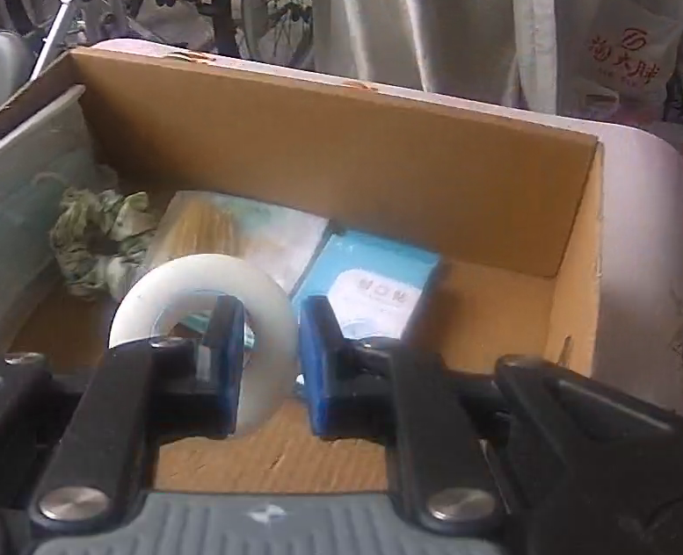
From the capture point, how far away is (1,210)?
391 millimetres

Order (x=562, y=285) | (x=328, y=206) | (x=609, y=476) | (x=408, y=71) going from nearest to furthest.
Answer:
(x=609, y=476) < (x=562, y=285) < (x=328, y=206) < (x=408, y=71)

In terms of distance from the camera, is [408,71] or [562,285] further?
[408,71]

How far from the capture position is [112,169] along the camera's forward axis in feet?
1.628

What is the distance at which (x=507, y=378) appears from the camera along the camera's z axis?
9.0 centimetres

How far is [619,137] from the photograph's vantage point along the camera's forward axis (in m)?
0.562

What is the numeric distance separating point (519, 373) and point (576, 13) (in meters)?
0.875

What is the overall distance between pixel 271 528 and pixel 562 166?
1.166 ft

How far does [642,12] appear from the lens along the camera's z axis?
114.4 centimetres

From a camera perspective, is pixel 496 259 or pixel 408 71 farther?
pixel 408 71

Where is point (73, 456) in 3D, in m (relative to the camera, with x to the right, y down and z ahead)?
(-0.028, 0.020, 0.065)

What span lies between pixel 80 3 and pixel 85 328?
0.593m

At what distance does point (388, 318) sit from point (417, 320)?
0.022 metres

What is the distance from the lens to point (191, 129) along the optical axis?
0.448 m

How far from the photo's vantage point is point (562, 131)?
36.4 cm

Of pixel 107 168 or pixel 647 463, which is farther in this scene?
pixel 107 168

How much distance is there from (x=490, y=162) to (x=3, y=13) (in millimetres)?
1280

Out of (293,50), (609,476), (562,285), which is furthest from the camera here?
(293,50)

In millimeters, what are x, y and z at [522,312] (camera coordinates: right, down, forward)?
(121, 26, 431)

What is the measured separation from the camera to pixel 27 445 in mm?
73

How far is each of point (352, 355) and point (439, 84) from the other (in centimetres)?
83.9

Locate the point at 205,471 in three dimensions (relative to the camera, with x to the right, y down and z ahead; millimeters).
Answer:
(-74, 112, 359)

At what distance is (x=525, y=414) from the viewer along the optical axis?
8.4 cm
